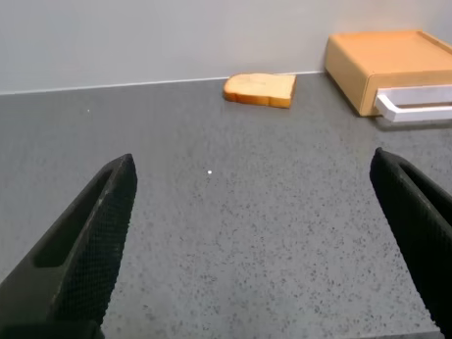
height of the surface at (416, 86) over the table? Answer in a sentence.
It's 5.5 centimeters up.
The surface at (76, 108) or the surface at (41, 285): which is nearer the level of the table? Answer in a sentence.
The surface at (76, 108) is lower.
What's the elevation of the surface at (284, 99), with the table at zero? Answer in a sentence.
Its height is 1.9 centimeters.
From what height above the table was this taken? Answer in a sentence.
The camera is at 28.3 centimeters.
